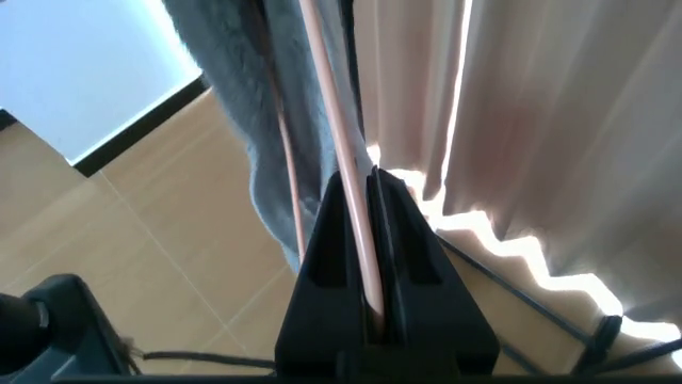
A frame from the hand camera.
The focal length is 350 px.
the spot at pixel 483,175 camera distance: 95.0 cm
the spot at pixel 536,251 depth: 104.6 cm
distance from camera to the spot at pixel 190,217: 142.8 cm
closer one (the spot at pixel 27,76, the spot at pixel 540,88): the spot at pixel 540,88
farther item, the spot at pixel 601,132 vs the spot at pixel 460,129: the spot at pixel 460,129
